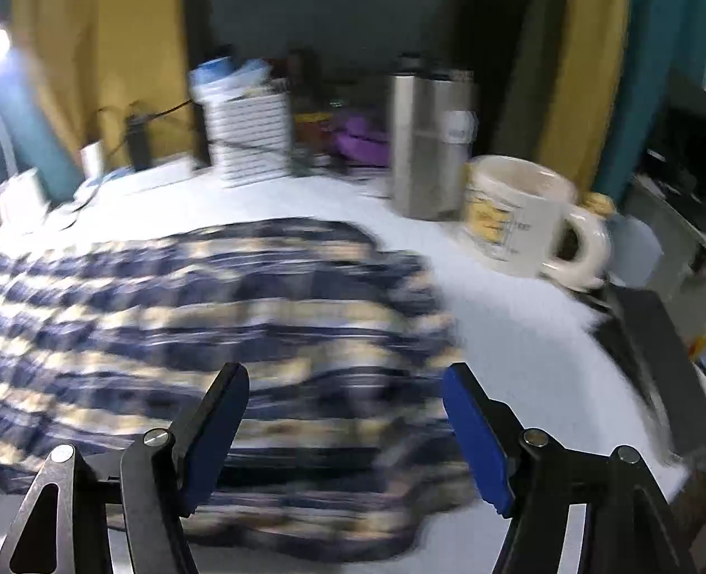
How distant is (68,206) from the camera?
38.7 centimetres

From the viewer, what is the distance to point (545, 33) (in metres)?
0.418

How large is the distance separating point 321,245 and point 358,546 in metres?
0.167

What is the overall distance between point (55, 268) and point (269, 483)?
29.9cm

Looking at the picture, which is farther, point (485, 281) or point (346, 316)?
point (485, 281)

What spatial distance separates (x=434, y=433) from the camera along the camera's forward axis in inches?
5.12

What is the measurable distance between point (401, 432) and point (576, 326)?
0.191m

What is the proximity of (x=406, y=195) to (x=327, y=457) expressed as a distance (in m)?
0.263

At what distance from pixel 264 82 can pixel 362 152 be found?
5.94 inches

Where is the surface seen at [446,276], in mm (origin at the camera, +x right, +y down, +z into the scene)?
(78, -8, 282)

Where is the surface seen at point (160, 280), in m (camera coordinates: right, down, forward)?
(-0.145, -0.005, 0.232)

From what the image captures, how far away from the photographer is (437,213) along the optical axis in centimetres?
33.6

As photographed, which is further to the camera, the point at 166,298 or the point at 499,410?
the point at 166,298

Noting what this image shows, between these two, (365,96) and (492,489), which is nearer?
(492,489)

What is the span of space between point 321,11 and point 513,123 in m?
0.403

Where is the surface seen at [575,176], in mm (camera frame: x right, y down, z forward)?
(393, -191, 494)

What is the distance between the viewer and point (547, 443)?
0.227 feet

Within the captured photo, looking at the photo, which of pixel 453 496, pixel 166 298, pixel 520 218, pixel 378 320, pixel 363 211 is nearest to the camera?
pixel 453 496

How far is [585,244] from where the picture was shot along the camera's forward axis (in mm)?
232

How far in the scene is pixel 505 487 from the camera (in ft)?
0.206

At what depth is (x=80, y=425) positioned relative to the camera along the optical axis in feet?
0.479

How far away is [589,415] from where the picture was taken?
0.578ft

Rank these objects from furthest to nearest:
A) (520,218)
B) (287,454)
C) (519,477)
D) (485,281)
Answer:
(485,281) → (520,218) → (287,454) → (519,477)
